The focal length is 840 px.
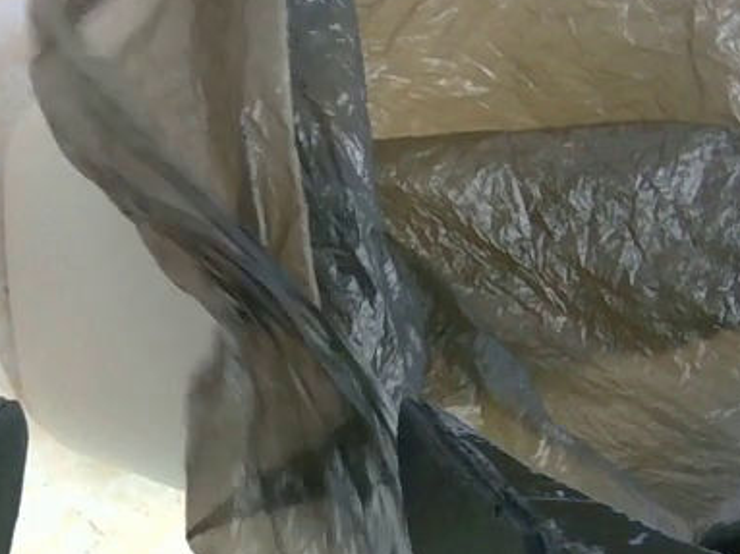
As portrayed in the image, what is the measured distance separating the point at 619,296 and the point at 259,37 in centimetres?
16.4

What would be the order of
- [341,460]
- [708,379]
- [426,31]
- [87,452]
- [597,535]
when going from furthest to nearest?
1. [87,452]
2. [426,31]
3. [708,379]
4. [341,460]
5. [597,535]

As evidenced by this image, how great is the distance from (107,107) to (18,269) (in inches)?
8.72

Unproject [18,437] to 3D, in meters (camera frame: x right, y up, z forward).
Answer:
(-0.059, -0.027, 0.131)

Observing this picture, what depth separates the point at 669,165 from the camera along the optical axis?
0.929ft

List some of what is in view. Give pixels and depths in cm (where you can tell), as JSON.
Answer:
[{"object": "cream bin wall", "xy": [101, 321]}, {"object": "bag", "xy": [304, 398], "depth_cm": 16.1}]

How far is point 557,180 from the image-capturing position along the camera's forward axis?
0.28 m

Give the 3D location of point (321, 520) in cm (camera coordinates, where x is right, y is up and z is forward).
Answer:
(-1.0, -4.7, 16.2)

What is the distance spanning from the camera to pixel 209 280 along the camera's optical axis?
166mm

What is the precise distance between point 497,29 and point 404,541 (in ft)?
0.68

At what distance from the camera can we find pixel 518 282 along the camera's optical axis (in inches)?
11.24

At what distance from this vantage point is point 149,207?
0.552 feet

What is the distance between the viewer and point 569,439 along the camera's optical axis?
0.27 metres

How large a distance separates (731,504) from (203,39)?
0.20 metres

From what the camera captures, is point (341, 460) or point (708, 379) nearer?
point (341, 460)

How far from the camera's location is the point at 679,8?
287mm

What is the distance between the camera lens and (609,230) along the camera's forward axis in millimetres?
282

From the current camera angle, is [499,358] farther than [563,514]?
Yes
